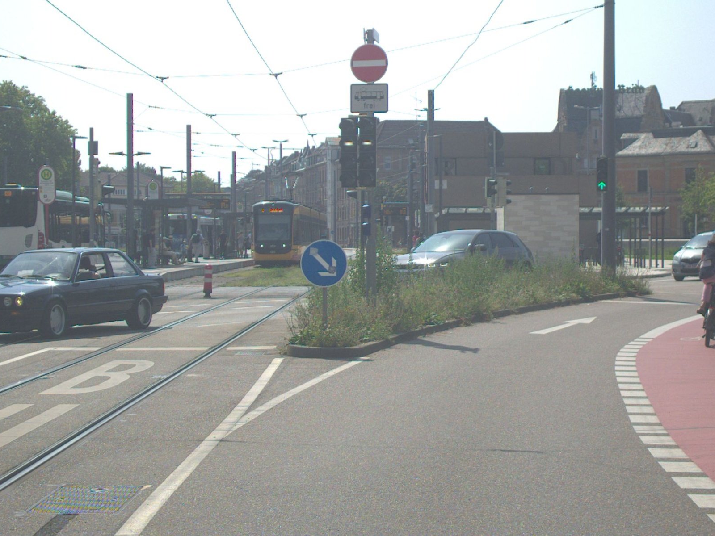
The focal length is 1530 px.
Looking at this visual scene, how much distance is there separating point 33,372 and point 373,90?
892 centimetres

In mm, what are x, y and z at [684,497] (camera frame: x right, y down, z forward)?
(1913, 1332, 8927)

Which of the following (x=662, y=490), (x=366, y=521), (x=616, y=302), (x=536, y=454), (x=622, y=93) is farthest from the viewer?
(x=622, y=93)

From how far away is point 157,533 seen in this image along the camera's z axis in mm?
7470

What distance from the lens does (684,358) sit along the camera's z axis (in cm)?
1910

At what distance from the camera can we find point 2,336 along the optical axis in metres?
22.5

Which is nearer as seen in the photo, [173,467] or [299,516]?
[299,516]

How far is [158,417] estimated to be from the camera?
41.0 feet

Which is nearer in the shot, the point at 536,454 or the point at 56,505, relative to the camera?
the point at 56,505

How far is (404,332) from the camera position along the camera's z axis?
2102 centimetres

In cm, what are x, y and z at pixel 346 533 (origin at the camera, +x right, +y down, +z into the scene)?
(-6, 133, 773)

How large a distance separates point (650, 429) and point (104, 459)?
4.48 meters

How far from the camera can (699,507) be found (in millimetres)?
8663

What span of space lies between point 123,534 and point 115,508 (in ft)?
2.94

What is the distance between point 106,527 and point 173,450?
8.93 feet

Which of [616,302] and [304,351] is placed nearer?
[304,351]

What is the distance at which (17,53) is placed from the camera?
4115cm

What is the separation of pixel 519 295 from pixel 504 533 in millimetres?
20917

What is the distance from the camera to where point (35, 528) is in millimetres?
7730

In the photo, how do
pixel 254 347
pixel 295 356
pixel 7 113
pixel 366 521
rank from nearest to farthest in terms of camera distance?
pixel 366 521 → pixel 295 356 → pixel 254 347 → pixel 7 113

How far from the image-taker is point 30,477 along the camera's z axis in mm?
9372

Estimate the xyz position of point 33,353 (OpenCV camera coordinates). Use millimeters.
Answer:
(-3980, 1051, 18876)

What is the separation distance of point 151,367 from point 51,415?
4.55 meters
